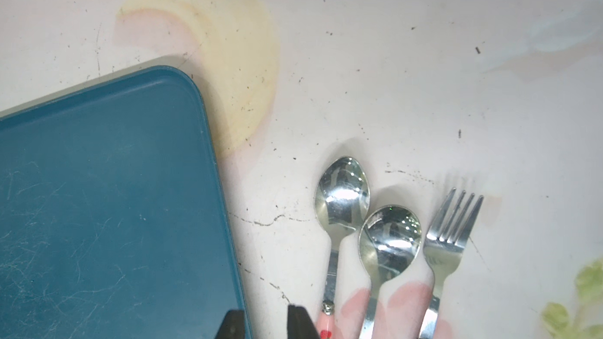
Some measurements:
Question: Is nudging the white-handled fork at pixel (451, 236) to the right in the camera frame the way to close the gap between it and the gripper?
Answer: no

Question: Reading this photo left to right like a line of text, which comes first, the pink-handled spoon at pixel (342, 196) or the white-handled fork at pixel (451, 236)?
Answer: the pink-handled spoon

